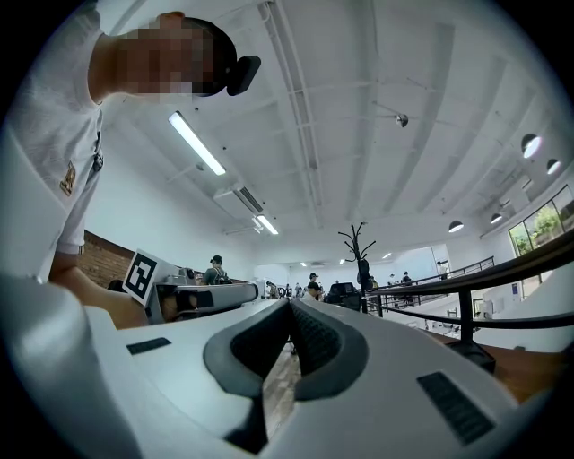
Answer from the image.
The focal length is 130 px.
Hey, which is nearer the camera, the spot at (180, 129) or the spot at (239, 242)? spot at (180, 129)
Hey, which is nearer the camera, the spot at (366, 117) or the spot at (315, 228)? spot at (366, 117)
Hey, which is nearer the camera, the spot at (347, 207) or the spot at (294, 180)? spot at (294, 180)
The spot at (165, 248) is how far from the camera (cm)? 291
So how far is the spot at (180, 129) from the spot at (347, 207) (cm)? 511
